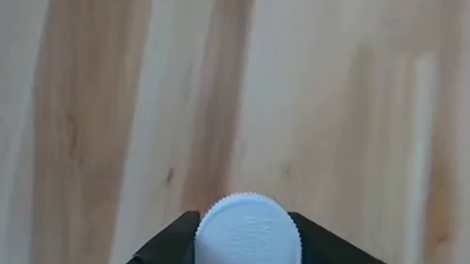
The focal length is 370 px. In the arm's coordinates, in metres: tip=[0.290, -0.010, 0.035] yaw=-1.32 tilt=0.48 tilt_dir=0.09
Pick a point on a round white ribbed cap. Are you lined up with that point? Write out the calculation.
Round white ribbed cap: pixel (248, 249)
Where the gripper would land: (248, 230)
Gap right in the image ≈ -0.005 m
Gap up in the image ≈ -0.003 m
Image right, in the arm's axes = (cos(yaw), sin(yaw)) = (cos(-1.32), sin(-1.32)) = (0.248, -0.969)
Image up, in the arm's axes = (-sin(yaw), cos(yaw)) = (0.969, 0.248)
Move = gap right · image right + gap up · image up = -0.005 · (0.248, -0.969) + (-0.003) · (0.969, 0.248) = (-0.004, 0.004) m
Goal = tip + move = (0.290, -0.010) + (-0.004, 0.004) = (0.286, -0.006) m
Length of the move = √((-0.004)² + 0.004²) = 0.006 m
Lined up (within 0.02 m)? 0.006 < 0.02, so yes
